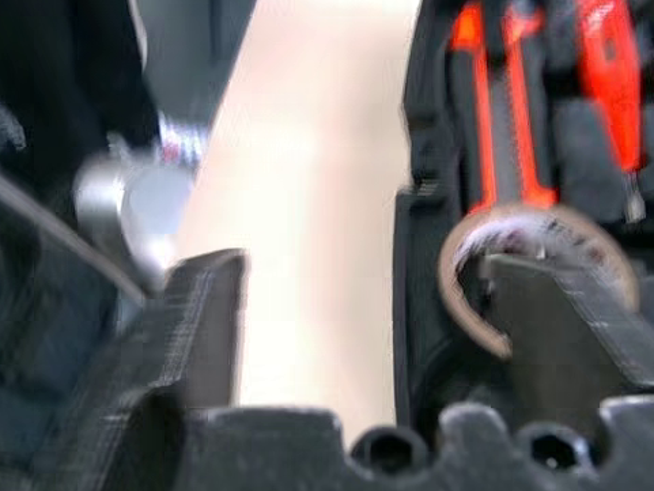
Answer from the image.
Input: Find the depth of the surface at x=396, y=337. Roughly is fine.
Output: 0.15 meters
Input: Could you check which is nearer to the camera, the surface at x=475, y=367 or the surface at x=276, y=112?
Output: the surface at x=475, y=367
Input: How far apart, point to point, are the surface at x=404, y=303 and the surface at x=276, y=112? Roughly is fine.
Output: 0.12 meters
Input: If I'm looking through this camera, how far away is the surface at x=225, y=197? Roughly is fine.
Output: 0.21 meters
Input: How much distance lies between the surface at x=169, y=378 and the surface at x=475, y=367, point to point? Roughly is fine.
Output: 0.10 meters
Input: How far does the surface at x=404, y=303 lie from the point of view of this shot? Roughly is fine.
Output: 0.15 meters
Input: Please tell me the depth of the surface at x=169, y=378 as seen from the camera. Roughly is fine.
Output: 0.07 meters
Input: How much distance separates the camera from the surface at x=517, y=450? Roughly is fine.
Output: 0.05 meters
